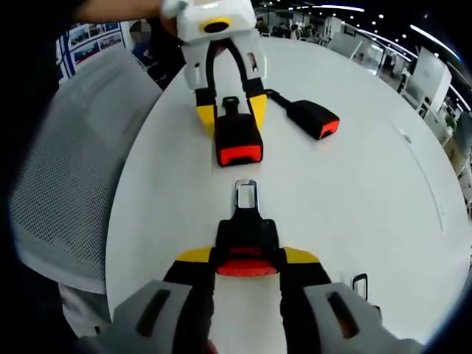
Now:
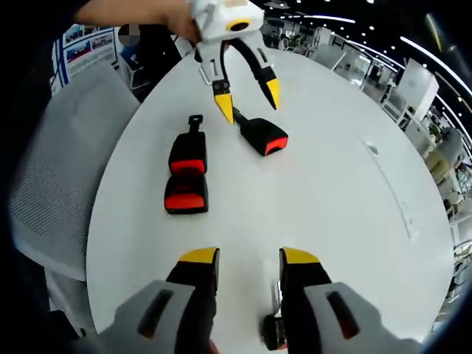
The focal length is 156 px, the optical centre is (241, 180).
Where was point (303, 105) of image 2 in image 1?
[338, 92]
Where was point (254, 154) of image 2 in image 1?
[308, 138]
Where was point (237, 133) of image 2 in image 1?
[283, 115]
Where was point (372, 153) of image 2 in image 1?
[407, 142]
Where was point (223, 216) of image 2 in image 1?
[286, 208]
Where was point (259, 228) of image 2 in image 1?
[326, 220]
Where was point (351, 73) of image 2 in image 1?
[365, 62]
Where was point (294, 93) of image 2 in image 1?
[325, 80]
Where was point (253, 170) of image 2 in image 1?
[309, 155]
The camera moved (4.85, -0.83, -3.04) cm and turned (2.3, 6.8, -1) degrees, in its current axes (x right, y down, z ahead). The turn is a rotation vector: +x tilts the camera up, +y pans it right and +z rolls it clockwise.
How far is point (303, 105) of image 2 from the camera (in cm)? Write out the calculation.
In image 1: (338, 92)
Lens distortion: too large to triangulate
Estimated depth: about 37.0 cm
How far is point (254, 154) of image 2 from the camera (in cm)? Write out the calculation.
In image 1: (308, 138)
Lens distortion: too large to triangulate
Estimated depth: about 24.5 cm
